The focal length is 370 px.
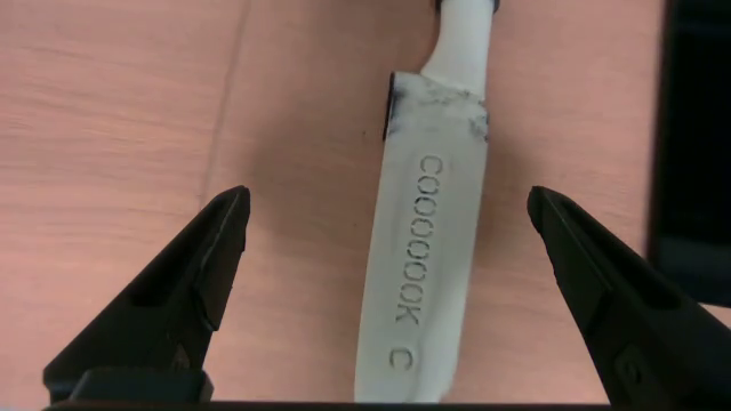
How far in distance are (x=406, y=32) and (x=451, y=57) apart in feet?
0.102

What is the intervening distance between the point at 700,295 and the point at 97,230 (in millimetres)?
256

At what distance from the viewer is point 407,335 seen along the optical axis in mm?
144

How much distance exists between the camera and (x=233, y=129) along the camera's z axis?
167mm

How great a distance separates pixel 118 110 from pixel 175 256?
0.396 ft

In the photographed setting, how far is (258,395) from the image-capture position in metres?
0.151

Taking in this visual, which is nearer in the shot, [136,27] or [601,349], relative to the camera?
[601,349]

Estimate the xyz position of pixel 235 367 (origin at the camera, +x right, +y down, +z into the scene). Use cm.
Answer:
(-5.3, 6.8, 15.4)

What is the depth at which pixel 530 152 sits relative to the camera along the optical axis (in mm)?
160

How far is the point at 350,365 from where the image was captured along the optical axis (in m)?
0.152

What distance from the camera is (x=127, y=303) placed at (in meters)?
0.073

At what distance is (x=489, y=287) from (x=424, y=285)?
0.029m

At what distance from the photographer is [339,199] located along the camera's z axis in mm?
161

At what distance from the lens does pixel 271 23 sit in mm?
173

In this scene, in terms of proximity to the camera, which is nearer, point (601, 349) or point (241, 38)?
point (601, 349)

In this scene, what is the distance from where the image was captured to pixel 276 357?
15.3 cm

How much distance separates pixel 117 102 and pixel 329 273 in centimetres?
12.6

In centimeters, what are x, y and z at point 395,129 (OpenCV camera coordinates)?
(1.4, -3.1, 15.3)

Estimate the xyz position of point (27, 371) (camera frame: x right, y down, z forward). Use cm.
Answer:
(-14.1, 7.1, 15.6)

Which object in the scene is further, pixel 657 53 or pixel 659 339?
pixel 657 53
